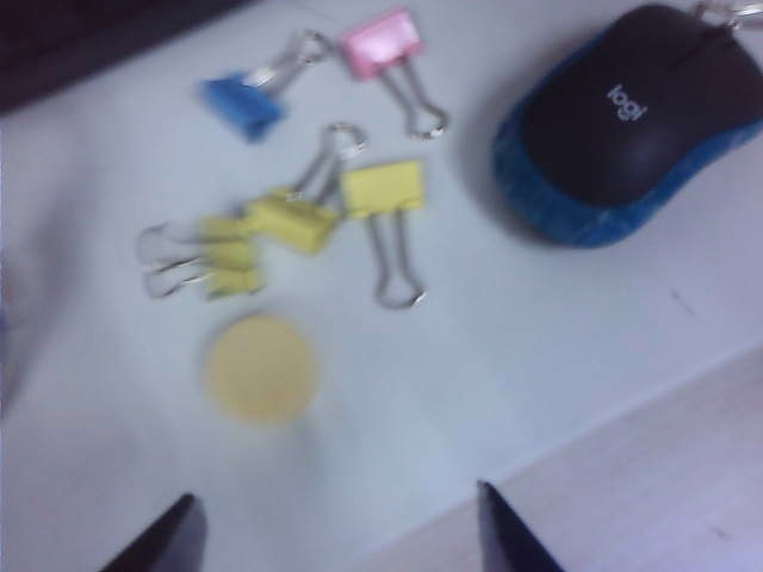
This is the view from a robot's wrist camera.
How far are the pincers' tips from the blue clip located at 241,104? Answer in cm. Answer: Approximately 15.1 centimetres
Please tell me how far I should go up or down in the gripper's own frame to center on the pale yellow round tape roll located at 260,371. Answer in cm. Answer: 2.3 centimetres down
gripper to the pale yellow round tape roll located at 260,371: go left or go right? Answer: Left
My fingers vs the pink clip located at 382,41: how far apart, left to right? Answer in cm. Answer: 0.4 centimetres right
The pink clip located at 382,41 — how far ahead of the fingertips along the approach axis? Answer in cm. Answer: Approximately 15.5 centimetres
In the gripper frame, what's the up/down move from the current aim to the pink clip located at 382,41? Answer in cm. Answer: 6.2 centimetres up
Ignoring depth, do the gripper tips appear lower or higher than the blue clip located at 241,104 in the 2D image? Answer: Lower
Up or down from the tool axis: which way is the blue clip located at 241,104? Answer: Up
